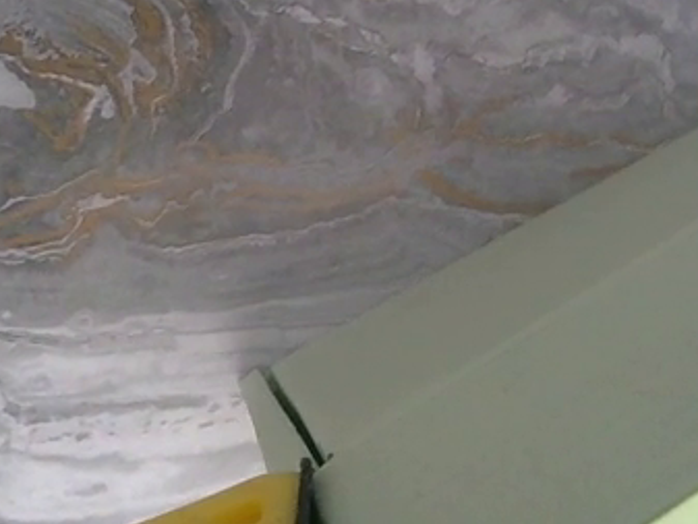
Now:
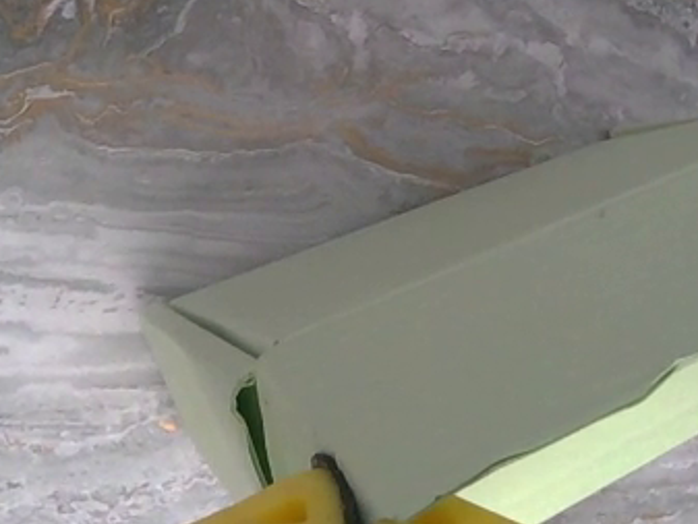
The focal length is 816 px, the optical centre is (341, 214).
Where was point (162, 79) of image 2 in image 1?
[219, 163]
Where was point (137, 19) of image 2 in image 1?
[182, 103]
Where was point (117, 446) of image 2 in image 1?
out of view
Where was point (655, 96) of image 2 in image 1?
out of view
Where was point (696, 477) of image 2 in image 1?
out of view
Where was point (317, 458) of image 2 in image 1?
on the gripper
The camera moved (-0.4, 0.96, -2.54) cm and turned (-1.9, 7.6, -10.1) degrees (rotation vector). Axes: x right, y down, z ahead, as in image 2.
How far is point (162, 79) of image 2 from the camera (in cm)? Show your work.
Same point in image 1: (219, 163)
Lens distortion: small
Corrected for the turn = (219, 163) rotated by (1.9, -7.6, 10.1) degrees = (119, 103)
Shift in x = 119 - 162 = -43 px
Pixels from centre = 119 - 341 = -222 px
Depth = (focal length · move right - pixels from centre · move ahead) / shift = (816 · (-0.4) - (-222) · (-2.54)) / (-43) = (-326.4 - 563.88) / (-43) = -890.28 / (-43) = 20.7 cm
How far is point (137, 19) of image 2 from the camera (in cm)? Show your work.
Same point in image 1: (182, 103)
Lens distortion: small
Corrected for the turn = (182, 103) rotated by (1.9, -7.6, 10.1) degrees = (91, 34)
Shift in x = 91 - 137 = -46 px
Pixels from centre = 91 - 341 = -250 px
Depth = (focal length · move right - pixels from centre · move ahead) / shift = (816 · (-0.4) - (-250) · (-2.54)) / (-46) = (-326.4 - 635) / (-46) = -961.4 / (-46) = 20.9 cm
